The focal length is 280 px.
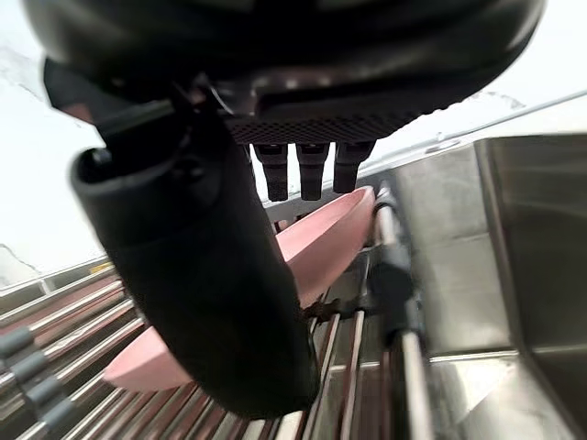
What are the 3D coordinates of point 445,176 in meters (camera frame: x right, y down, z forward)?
(0.120, -0.038, 0.222)

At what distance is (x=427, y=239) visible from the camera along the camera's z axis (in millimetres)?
237

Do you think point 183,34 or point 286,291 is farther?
point 286,291

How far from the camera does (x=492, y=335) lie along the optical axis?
0.787ft

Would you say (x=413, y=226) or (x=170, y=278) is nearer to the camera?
(x=170, y=278)

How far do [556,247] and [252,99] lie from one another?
0.222 m

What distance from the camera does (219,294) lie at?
5.5 cm

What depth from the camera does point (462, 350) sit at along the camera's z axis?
9.99 inches

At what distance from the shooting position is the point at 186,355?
61 mm

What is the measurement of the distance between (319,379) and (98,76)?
88 millimetres

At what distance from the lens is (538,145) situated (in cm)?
17.1

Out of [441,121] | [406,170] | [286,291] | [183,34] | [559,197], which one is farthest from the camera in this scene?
[441,121]

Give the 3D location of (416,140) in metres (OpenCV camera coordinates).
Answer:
(0.152, -0.106, 0.349)

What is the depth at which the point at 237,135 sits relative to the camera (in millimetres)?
77

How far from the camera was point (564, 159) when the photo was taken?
0.529 feet

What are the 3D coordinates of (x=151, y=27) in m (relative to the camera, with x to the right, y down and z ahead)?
(-0.021, -0.029, 0.041)

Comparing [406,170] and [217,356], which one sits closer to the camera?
[217,356]

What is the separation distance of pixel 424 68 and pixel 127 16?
4.7 centimetres

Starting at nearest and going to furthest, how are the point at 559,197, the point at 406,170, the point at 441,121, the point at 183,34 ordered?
1. the point at 183,34
2. the point at 559,197
3. the point at 406,170
4. the point at 441,121

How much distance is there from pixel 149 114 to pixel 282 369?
62mm

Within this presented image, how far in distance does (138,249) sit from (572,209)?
22.7 centimetres

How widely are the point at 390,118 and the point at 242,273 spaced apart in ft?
0.160

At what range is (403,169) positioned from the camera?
0.764ft
